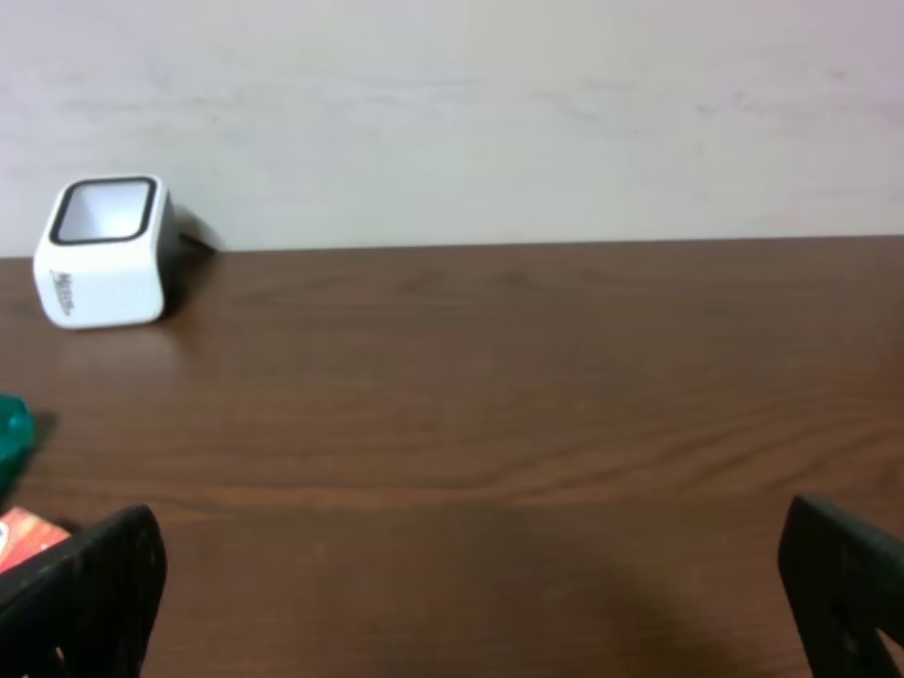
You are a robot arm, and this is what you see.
measured depth of the orange packet: 266 millimeters
gripper lateral delta to the orange packet: left by 194 millimeters
